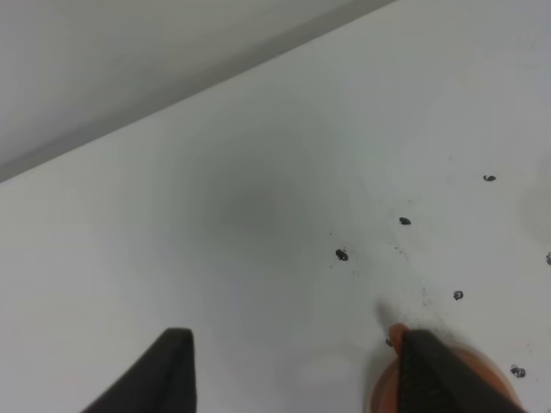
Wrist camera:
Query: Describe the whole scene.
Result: Several small dark bits, resembling beans, are scattered over a plain pale surface. A rounded reddish-brown object with a small knob or spout-like part is partly visible at the lower right, behind one of two dark, blurry gripper fingers. A diagonal edge crosses the upper left of the view.
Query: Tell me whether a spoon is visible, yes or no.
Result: No, there isn't one.
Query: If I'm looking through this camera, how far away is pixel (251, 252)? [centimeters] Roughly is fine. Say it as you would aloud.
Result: forty-five centimetres
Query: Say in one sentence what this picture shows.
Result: A gripper's two dark fingers are seen over a pale surface with scattered small dark bits and part of a rounded reddish-brown object.
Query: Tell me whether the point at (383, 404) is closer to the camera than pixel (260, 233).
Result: yep
